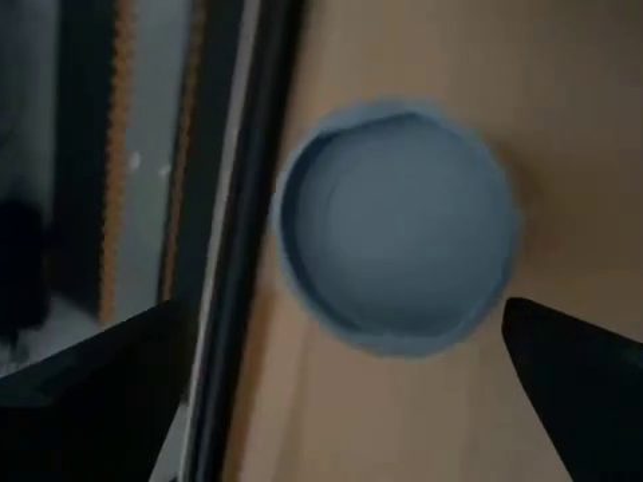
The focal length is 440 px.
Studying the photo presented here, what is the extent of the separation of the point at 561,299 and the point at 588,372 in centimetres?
7.0

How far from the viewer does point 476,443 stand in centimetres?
16.4

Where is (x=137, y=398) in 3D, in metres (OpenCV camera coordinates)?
(-0.033, 0.028, 0.076)

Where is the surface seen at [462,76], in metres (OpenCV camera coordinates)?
(0.049, -0.057, 0.152)

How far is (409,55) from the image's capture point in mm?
161

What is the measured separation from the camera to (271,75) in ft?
0.74

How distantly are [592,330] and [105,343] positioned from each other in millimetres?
92

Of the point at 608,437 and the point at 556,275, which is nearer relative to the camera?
the point at 608,437

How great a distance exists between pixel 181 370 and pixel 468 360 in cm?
11.0

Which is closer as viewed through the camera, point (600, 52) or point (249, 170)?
point (600, 52)

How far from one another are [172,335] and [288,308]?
171 mm

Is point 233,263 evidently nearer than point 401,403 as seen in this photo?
No

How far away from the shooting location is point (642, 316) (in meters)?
0.13

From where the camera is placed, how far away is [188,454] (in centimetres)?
31.1

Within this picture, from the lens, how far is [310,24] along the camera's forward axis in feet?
0.73

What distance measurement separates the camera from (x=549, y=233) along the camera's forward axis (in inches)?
5.61

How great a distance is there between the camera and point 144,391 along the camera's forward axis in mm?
79

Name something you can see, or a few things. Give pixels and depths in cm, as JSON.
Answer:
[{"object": "black rod", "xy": [245, 228], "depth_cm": 25.1}]
